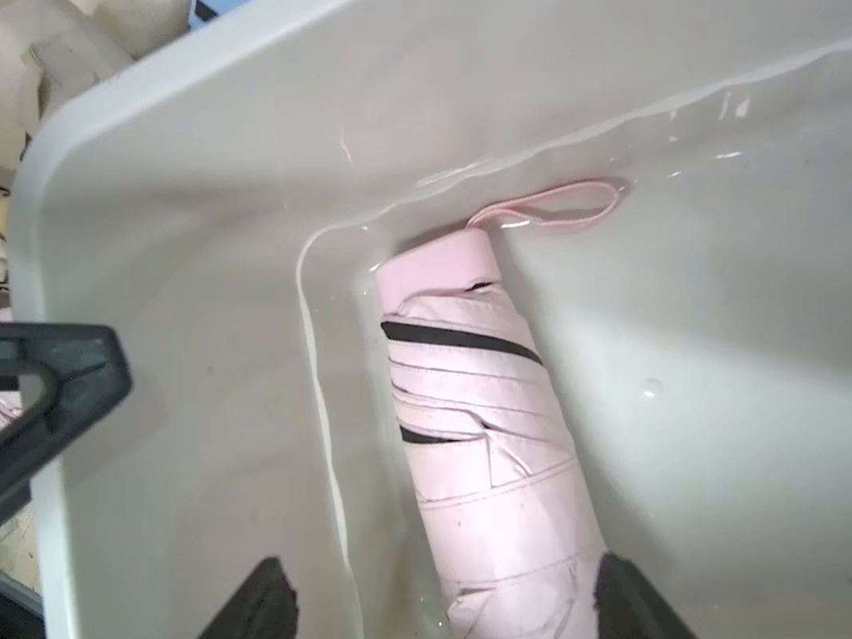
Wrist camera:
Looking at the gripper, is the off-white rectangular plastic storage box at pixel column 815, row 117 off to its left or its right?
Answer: right
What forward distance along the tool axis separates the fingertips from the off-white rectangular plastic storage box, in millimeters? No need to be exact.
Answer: 146 mm
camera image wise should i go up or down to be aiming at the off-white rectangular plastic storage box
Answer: up
